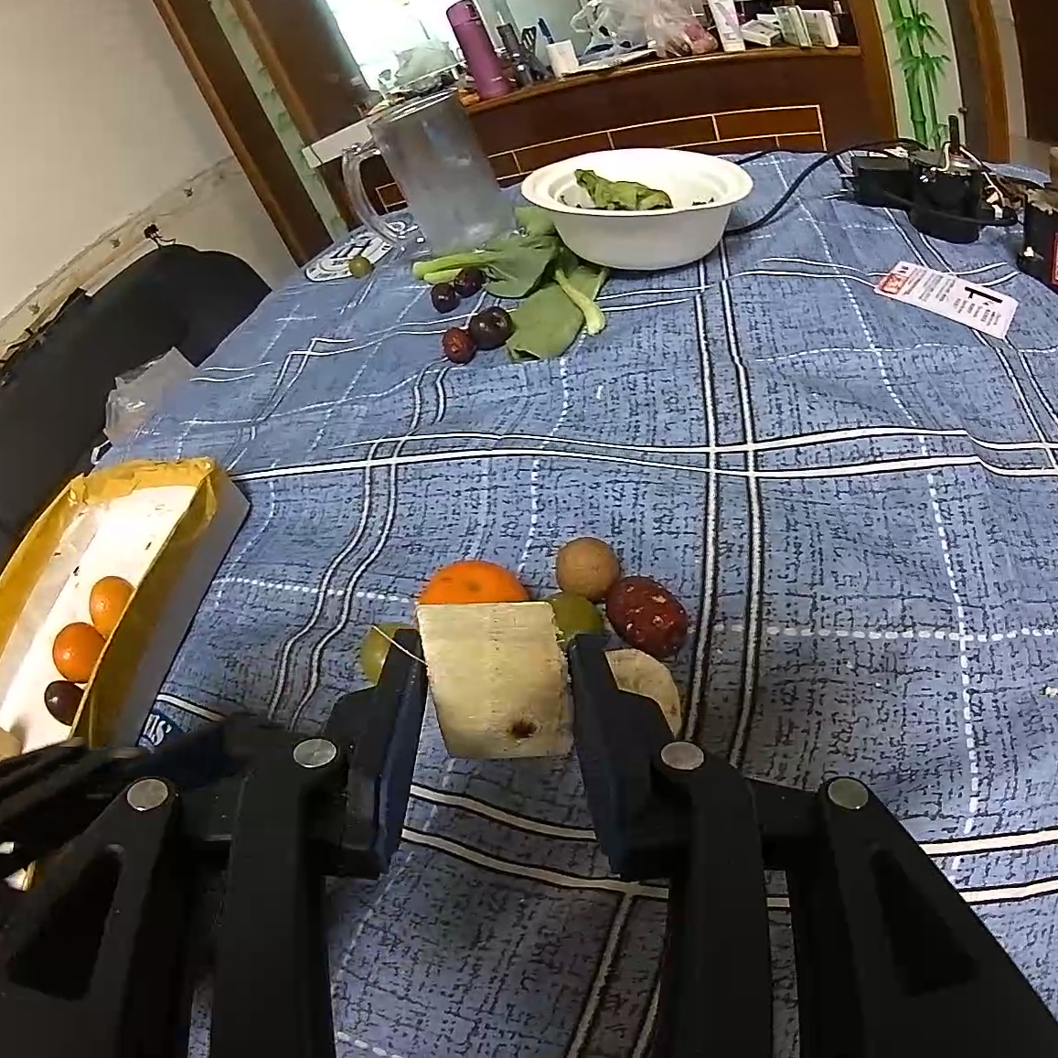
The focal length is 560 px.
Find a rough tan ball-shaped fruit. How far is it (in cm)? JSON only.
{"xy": [587, 569], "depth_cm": 17.6}
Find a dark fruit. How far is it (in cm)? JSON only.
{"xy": [460, 349], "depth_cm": 32.2}
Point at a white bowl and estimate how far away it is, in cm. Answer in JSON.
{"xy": [704, 185], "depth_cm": 32.5}
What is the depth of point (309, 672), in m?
0.206
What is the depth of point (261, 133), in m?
1.225
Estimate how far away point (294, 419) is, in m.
0.358
